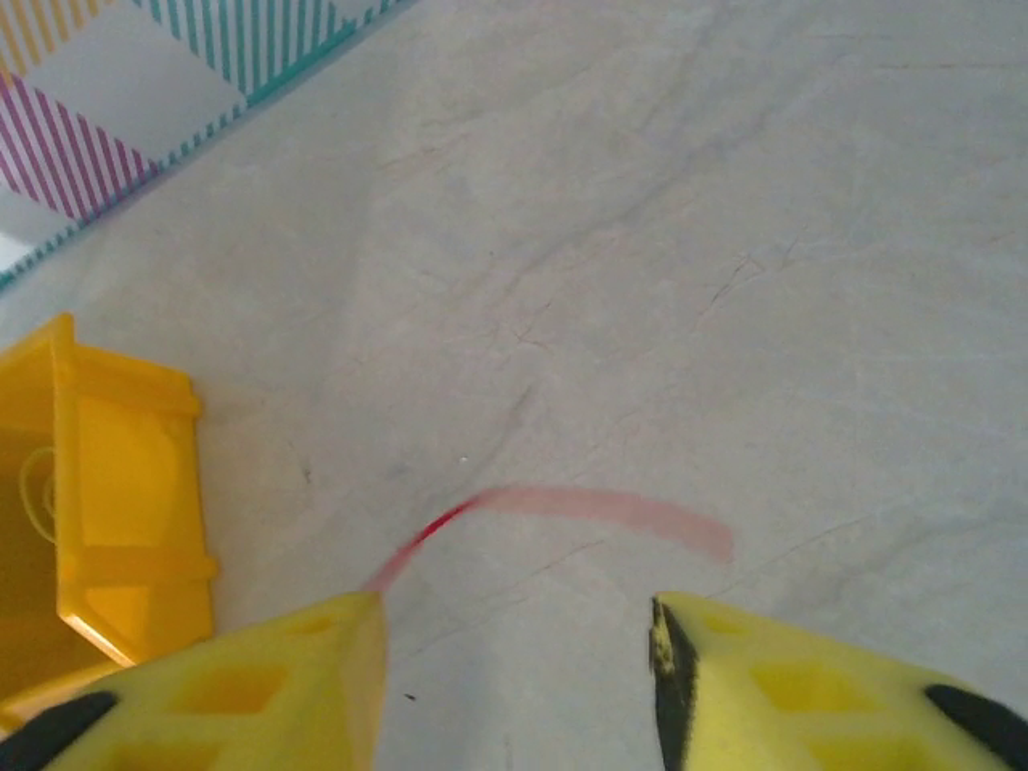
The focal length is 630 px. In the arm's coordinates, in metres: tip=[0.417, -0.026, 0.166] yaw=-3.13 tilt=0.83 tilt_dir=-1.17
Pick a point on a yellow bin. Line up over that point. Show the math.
Yellow bin: pixel (98, 424)
Where the gripper would land: (680, 596)
Gap right in the image ≈ -0.249 m
Gap up in the image ≈ 0.076 m
Image right, in the arm's axes = (cos(yaw), sin(yaw)) = (cos(-3.13), sin(-3.13)) = (-1.000, -0.012)
Image up, in the arm's axes = (-sin(yaw), cos(yaw)) = (0.012, -1.000)
Move = gap right · image right + gap up · image up = -0.249 · (-1.000, -0.012) + 0.076 · (0.012, -1.000) = (0.250, -0.073) m
New position = tip + move = (0.417, -0.026) + (0.250, -0.073) = (0.667, -0.099) m
Distance to move = √(0.250² + (-0.073)²) = 0.260 m
Already lined up (within 0.02 m)? 0.260 ≥ 0.02, so no
